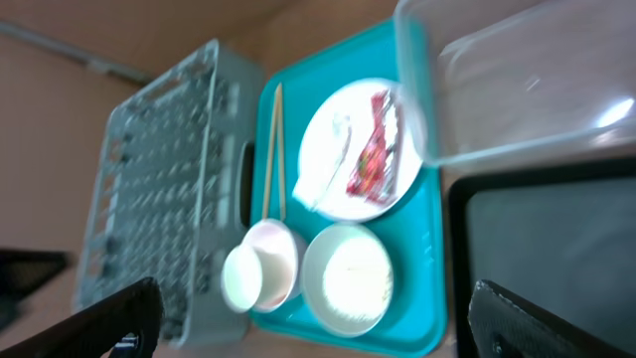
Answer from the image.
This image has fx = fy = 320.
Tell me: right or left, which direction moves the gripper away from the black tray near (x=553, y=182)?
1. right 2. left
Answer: 2
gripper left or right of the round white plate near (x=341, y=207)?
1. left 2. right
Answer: 1
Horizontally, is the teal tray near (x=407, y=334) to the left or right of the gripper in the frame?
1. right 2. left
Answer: 1
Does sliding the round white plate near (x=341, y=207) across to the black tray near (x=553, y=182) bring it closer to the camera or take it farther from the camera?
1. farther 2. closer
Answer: 2
